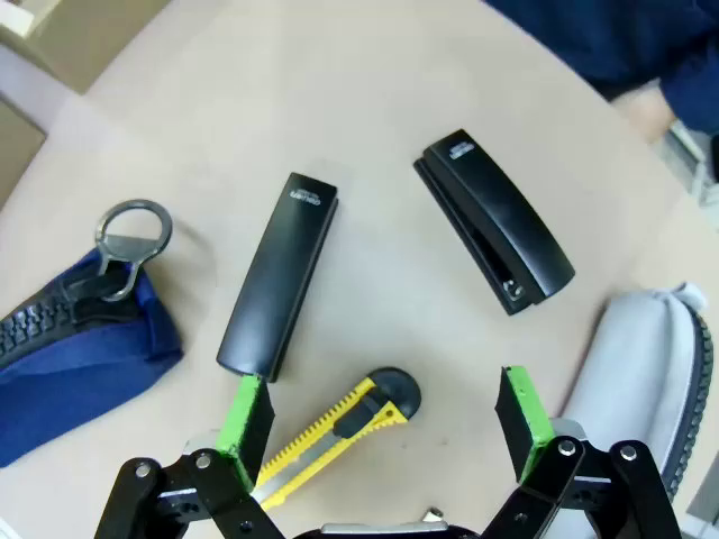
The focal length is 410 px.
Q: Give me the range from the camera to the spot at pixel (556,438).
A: about 3.7 inches
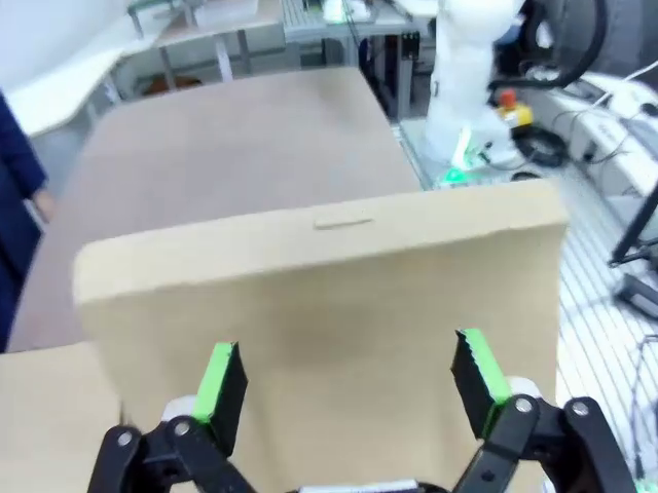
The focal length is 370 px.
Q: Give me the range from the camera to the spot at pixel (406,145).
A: about 31.2 inches
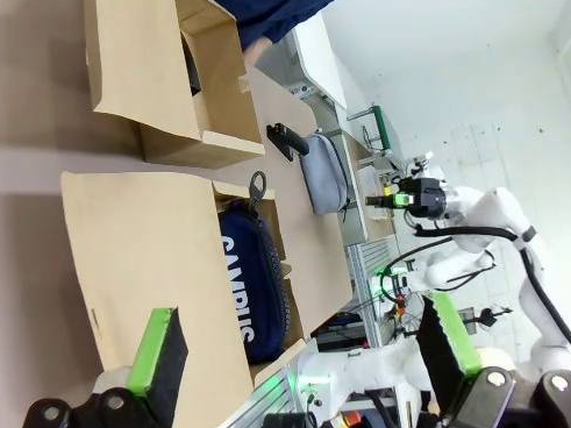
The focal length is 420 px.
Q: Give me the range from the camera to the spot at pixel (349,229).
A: about 93.4 inches
